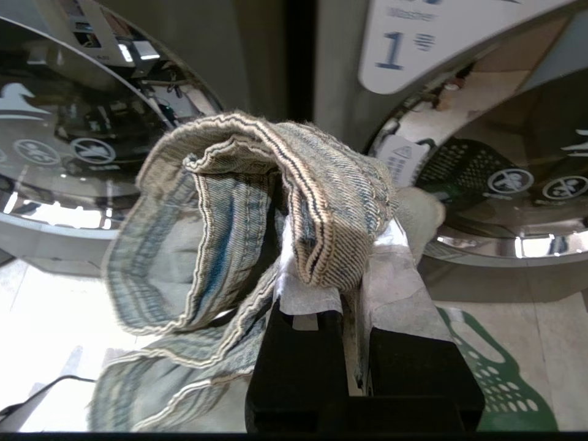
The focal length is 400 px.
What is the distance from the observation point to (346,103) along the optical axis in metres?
0.42

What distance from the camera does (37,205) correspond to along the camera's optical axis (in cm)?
67.2

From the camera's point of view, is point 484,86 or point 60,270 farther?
point 60,270

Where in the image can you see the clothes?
[255, 202]

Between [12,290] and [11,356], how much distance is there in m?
0.17

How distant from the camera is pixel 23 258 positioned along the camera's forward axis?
934mm

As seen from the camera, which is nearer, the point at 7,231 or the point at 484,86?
the point at 484,86

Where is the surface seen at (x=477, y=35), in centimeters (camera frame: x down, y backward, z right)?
(-15.1, -31.9, 15.0)

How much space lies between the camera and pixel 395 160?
486 millimetres

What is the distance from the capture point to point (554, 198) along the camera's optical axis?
538mm

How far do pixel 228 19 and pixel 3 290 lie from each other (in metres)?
1.03

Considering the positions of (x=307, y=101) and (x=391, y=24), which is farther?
(x=307, y=101)

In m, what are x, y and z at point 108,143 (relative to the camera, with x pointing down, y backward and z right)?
(-0.102, -0.537, -0.245)

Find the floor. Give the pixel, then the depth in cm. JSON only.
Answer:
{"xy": [571, 359], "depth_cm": 94.3}

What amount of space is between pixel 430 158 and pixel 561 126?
14.0 cm

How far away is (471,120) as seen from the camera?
417 millimetres

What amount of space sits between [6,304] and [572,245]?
4.135ft

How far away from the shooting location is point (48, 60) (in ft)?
1.35

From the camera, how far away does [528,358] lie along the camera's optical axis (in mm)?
944
